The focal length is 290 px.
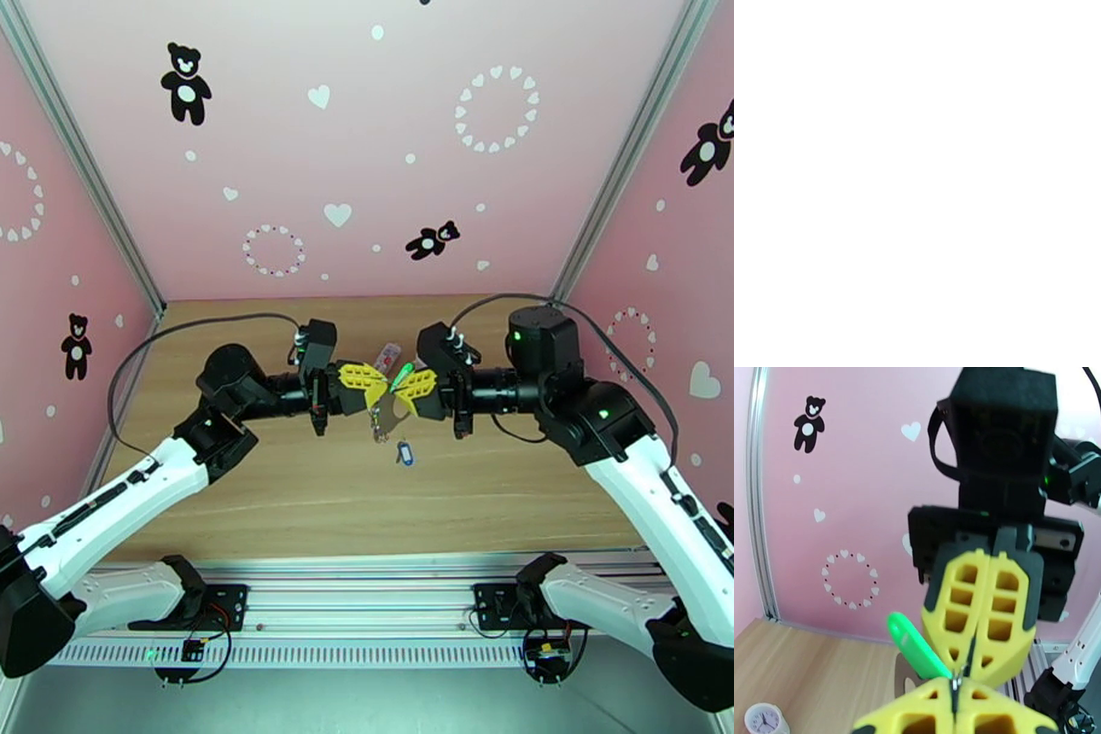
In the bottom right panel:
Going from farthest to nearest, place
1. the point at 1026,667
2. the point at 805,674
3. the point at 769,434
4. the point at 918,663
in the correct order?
the point at 769,434, the point at 1026,667, the point at 805,674, the point at 918,663

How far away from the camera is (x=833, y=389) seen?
616mm

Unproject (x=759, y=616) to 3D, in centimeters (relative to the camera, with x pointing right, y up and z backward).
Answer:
(-51.2, -20.7, -80.1)

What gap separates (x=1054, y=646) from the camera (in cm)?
69.3

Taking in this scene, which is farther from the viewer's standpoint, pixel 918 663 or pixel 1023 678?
pixel 1023 678

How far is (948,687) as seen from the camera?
0.081 metres

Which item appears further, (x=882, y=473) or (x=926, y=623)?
(x=882, y=473)

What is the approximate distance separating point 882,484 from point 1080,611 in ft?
2.013

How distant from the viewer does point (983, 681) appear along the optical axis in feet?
0.349

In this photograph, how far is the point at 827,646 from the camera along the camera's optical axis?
692 mm

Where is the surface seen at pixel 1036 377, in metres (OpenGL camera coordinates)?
(0.043, 0.067, -0.089)

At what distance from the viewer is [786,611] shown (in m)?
0.856

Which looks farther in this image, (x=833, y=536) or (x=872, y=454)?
(x=833, y=536)

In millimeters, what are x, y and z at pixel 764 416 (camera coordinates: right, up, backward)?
(-451, 371, -666)

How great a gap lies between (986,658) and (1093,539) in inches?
25.55

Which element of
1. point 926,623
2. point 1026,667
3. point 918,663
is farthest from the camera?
point 1026,667

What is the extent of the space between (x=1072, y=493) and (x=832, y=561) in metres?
0.662

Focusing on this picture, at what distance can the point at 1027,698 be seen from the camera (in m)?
0.500

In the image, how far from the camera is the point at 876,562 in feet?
2.443

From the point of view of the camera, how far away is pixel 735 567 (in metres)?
0.689

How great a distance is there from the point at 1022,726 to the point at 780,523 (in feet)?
2.705

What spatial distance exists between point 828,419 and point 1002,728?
0.729 meters

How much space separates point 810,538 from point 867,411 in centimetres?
36.2
